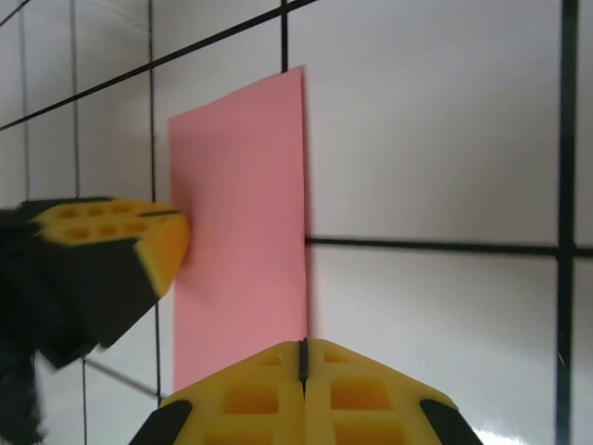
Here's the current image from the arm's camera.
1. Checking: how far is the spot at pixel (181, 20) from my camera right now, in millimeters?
It's roughly 198 mm from the lens.
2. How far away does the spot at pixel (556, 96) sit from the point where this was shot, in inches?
4.1 in.
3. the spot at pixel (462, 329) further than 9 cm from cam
yes
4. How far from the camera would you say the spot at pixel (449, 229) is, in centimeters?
It's about 12.1 cm away.
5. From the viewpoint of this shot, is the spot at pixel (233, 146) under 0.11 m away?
no
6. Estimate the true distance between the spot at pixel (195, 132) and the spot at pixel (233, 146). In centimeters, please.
I'd say 3.1 cm.
